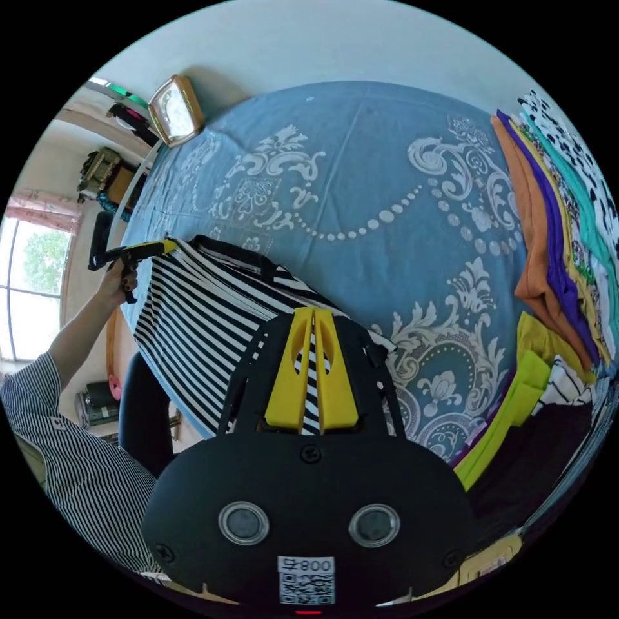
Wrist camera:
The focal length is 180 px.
how far away is the surface at (310, 279) from the camera in this shot
A. 14.0 centimeters
B. 30.5 centimeters
-> B.
Along the viewing direction, how far away is the surface at (318, 169)?
A. 17.7 centimeters
B. 31.6 centimeters
C. 56.4 centimeters
-> B.
Estimate depth: the surface at (211, 279).
A. 19.8 centimeters
B. 71.4 centimeters
C. 135.6 centimeters
D. 37.6 centimeters
-> D.
From the camera, how far is the surface at (385, 173)?
A. 112.0 centimeters
B. 26.7 centimeters
C. 54.7 centimeters
-> B.
20 centimeters: is the surface at (308, 224) farther than that from the camera?
A. Yes
B. No
-> A.
